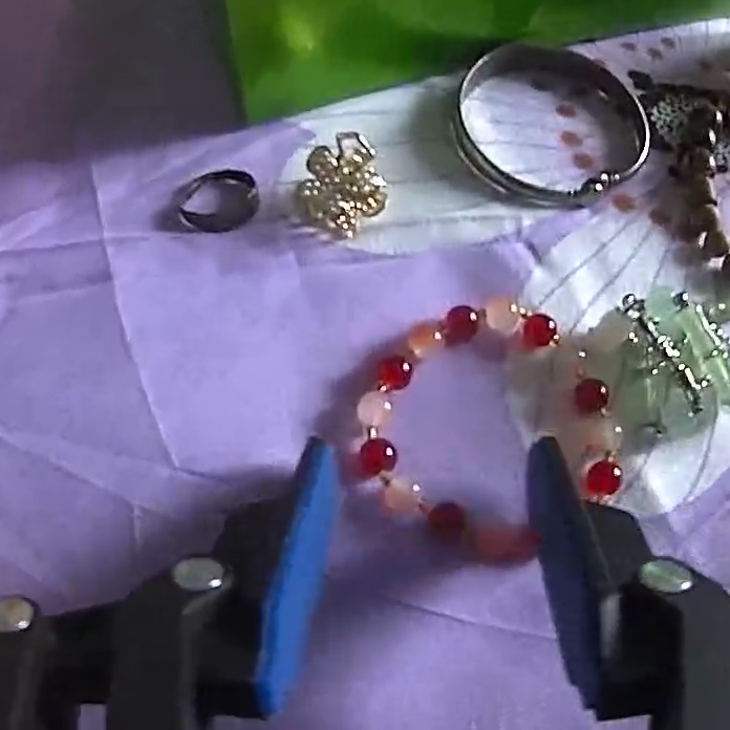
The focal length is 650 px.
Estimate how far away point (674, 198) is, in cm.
17.7
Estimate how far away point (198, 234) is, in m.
0.158
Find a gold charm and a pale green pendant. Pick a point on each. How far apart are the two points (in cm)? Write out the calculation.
Gold charm: at (340, 184), depth ≈ 15.8 cm
Pale green pendant: at (681, 365), depth ≈ 13.9 cm
Offset in the image plane ≈ 9.1 cm
Depth offset = 15.8 - 13.9 = 1.9 cm
Straight-line distance = √(offset in the image plane² + depth offset²) = √(9.1² + 1.9²) = 9.3 cm
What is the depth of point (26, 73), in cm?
18.7
